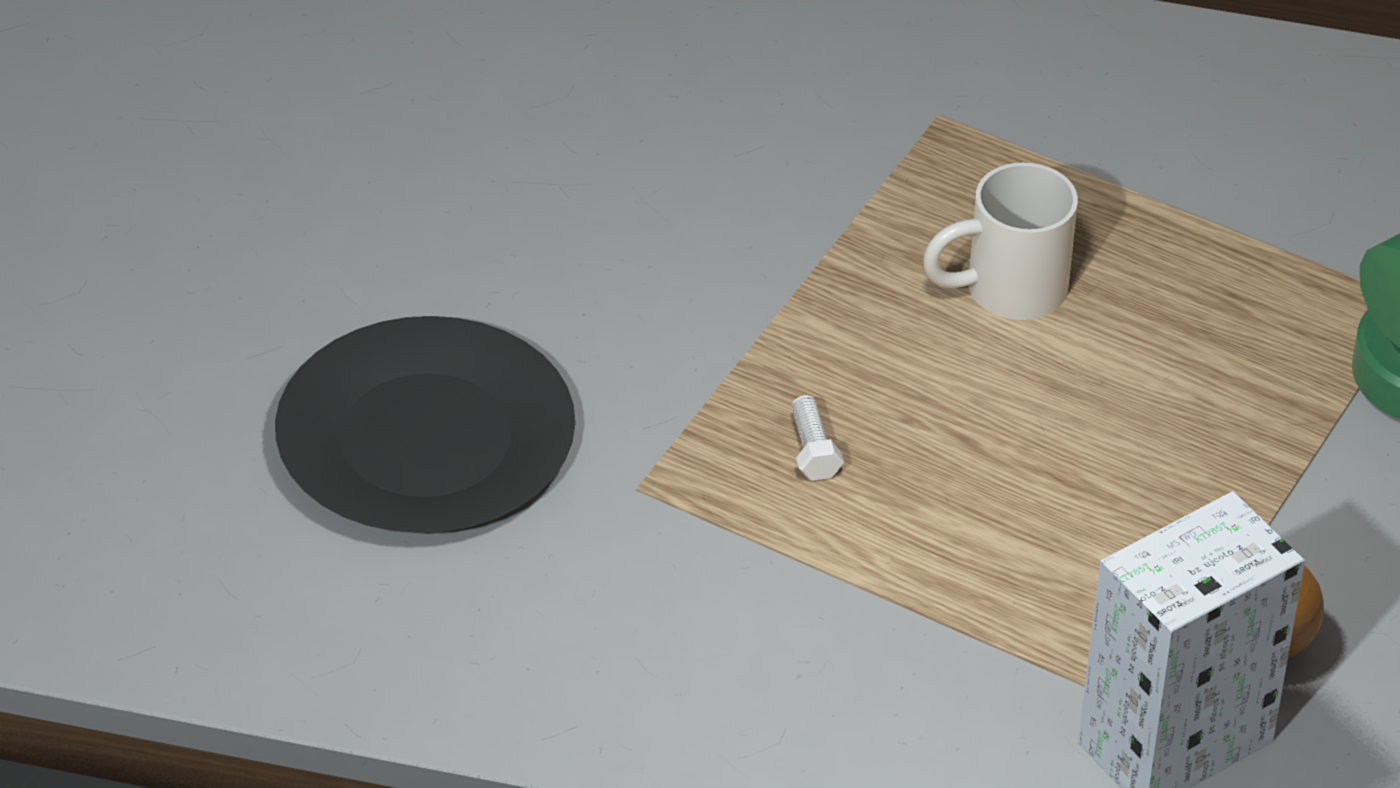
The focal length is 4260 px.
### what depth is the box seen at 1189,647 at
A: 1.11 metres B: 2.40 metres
B: 2.40 metres

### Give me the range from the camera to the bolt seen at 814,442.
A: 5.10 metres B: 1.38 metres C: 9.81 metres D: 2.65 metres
D: 2.65 metres

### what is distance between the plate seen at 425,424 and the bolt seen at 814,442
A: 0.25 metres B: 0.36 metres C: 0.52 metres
A: 0.25 metres

